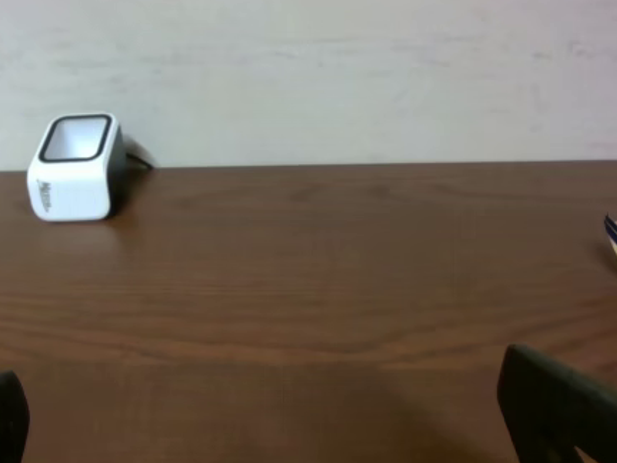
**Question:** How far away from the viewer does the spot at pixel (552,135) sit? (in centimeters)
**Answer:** ~58.6 cm

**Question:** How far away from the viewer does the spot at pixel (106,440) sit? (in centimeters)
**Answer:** ~26.3 cm

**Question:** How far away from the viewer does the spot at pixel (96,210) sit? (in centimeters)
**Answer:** ~46.3 cm

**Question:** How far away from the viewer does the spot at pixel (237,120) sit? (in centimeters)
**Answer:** ~56.1 cm

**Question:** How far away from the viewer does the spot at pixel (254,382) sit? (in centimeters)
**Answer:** ~30.7 cm

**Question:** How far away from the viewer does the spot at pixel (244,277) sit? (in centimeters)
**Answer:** ~40.2 cm

